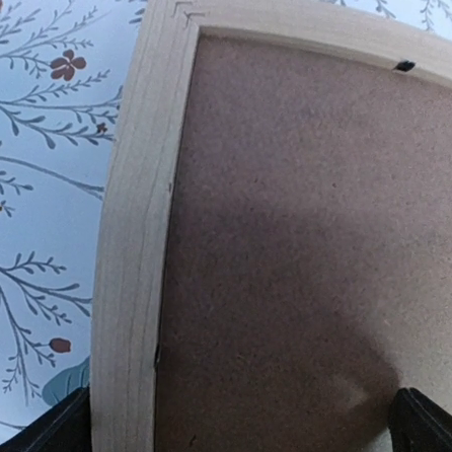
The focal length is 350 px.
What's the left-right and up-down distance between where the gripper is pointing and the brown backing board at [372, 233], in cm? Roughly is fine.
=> right 4 and up 5
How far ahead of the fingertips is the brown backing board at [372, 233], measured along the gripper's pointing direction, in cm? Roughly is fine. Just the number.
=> 3
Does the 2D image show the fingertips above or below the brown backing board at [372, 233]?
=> below
